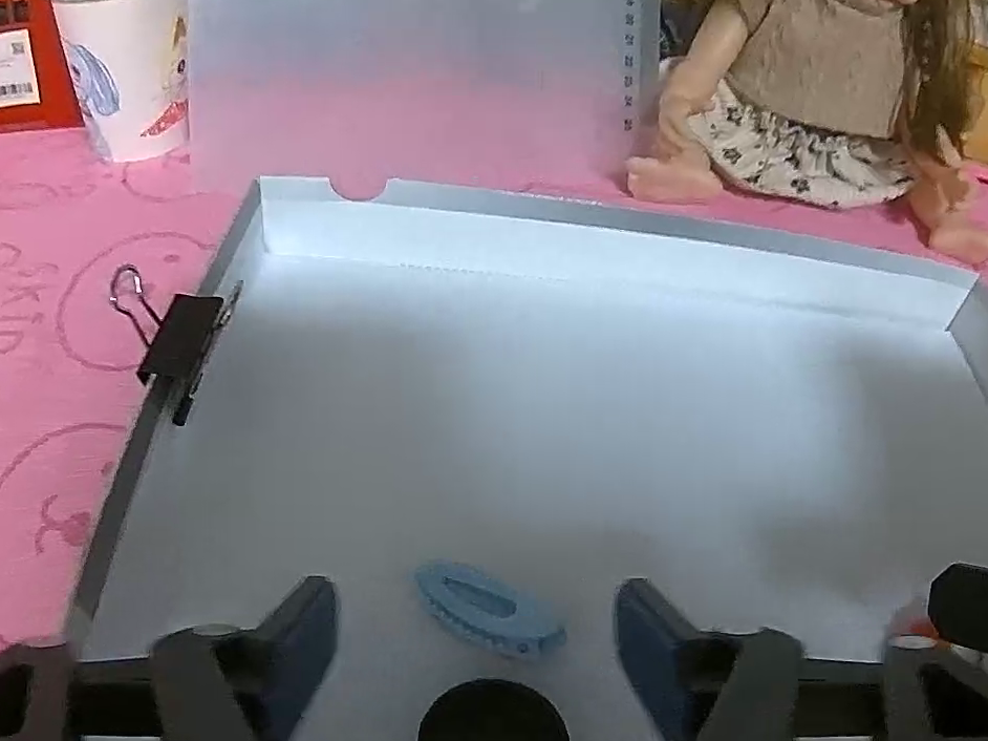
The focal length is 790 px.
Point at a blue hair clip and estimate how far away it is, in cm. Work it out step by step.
Pixel: (486, 608)
Opposite edges: (414, 574), (553, 647)
Apparent span = √((553 - 414)² + (647 - 574)²) = 157 px
Real span ≈ 3.8 cm
Depth = focal length × real span / apparent span = 790 × 3.8 / 157 = 19.1 cm
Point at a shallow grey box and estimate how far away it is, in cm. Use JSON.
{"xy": [138, 466], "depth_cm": 18.1}
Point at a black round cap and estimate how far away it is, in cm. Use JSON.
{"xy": [494, 739], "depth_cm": 16.3}
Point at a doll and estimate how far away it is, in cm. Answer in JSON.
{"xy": [820, 57], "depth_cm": 34.2}
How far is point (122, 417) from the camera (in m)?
0.23
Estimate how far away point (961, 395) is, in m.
0.27
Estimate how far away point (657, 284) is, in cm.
29.0
